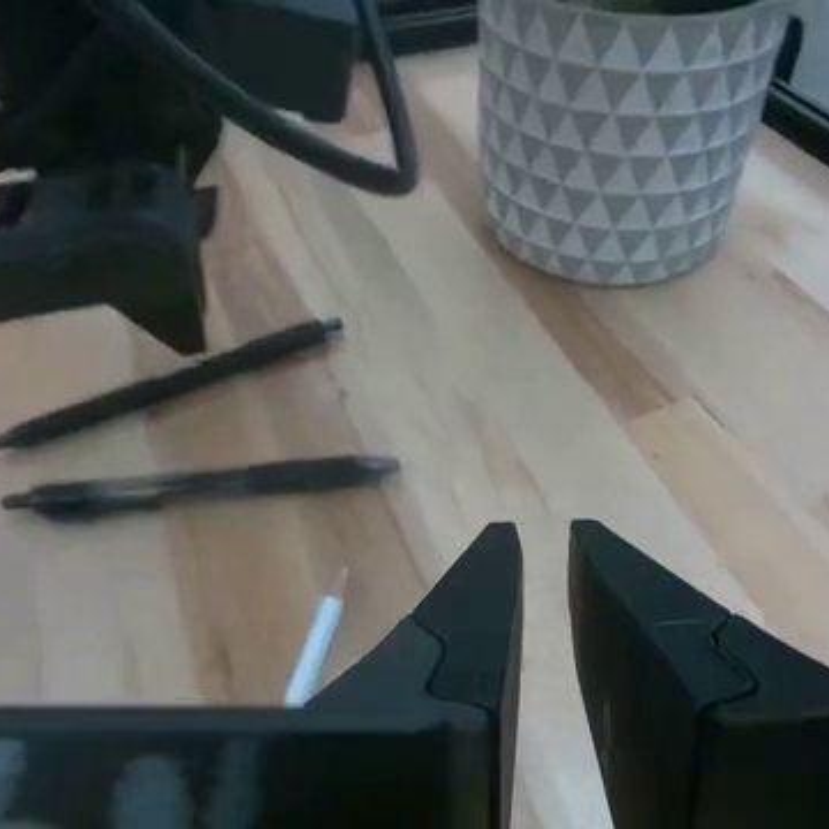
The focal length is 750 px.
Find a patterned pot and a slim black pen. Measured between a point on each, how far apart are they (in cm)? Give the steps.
Patterned pot: pixel (620, 93), depth ≈ 29.3 cm
Slim black pen: pixel (72, 498), depth ≈ 26.7 cm
Gap in the image plane ≈ 25.5 cm
Depth gap = 29.3 - 26.7 = 2.6 cm
Total distance = √(gap in the image plane² + depth gap²) = √(25.5² + 2.6²) = 25.6 cm
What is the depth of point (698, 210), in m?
0.34
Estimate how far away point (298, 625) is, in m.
0.24
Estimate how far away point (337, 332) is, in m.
0.34
